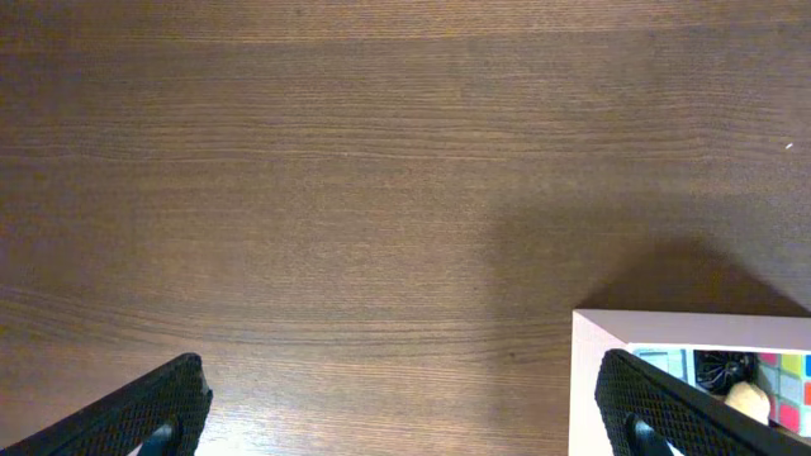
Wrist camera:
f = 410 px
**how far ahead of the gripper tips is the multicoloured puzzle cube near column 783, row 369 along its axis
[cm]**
13.7 cm

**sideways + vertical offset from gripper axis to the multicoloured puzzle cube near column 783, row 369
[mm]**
Right 258 mm, then down 136 mm

